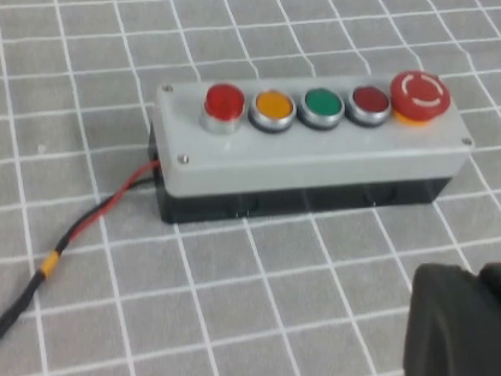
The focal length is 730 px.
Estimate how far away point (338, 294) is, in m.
0.47
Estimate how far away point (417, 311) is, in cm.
11.4
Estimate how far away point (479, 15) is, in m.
0.66
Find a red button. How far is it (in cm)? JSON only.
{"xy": [421, 96], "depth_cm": 46.6}
